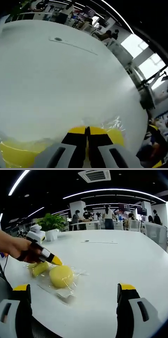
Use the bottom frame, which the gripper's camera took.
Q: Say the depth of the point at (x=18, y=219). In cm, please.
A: 360.1 cm
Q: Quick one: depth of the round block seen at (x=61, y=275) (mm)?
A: 212 mm
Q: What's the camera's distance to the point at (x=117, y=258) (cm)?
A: 33.6 cm
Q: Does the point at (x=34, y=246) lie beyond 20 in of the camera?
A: No
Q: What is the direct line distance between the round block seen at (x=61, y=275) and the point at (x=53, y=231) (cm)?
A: 67.4 cm
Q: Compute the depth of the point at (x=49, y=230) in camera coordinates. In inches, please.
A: 28.6 in
